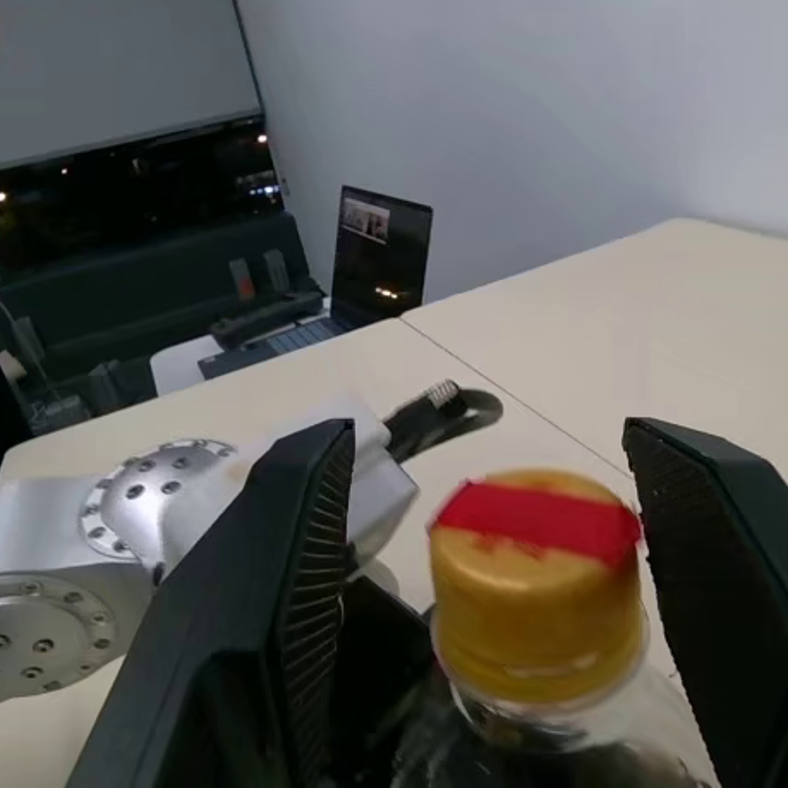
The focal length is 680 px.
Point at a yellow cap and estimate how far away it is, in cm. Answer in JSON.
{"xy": [536, 625], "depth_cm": 7.7}
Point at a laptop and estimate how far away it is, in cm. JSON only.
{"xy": [383, 237], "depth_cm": 95.0}
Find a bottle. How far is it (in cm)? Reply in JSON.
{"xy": [543, 694], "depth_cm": 7.9}
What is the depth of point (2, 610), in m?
0.192
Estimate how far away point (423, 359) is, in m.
0.613
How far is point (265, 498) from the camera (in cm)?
7.4
